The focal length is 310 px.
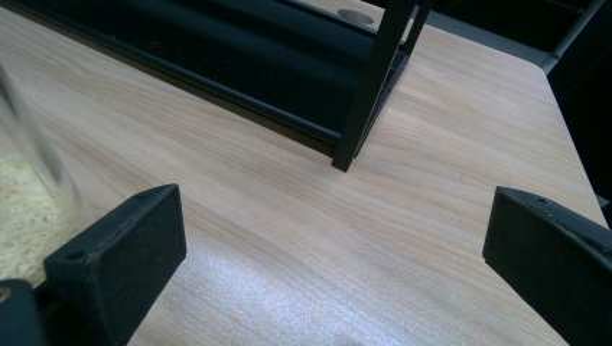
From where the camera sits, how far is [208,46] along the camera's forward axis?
0.267 meters

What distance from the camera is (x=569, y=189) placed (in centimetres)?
24.8

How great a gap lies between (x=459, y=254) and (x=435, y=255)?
0.016 m

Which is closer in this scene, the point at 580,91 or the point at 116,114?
the point at 116,114

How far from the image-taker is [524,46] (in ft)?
3.997

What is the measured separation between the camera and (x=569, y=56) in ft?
3.534

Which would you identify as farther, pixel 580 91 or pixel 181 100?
pixel 580 91

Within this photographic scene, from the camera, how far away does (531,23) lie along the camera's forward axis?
1175 mm

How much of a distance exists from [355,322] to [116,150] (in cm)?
15.4

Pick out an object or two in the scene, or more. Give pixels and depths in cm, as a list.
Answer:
- rack leg (368, 94): 17.3 cm

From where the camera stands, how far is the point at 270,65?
0.265 meters

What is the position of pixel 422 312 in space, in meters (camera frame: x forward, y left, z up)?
(0.145, -0.054, -0.065)

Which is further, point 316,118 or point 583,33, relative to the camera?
point 583,33

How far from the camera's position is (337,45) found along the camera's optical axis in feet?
1.075

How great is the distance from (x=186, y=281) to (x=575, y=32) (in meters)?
1.455

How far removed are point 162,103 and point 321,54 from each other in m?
0.160

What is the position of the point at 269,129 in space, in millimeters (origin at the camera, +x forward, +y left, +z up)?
(218, 25, 31)

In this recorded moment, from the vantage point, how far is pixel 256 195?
17.3 cm
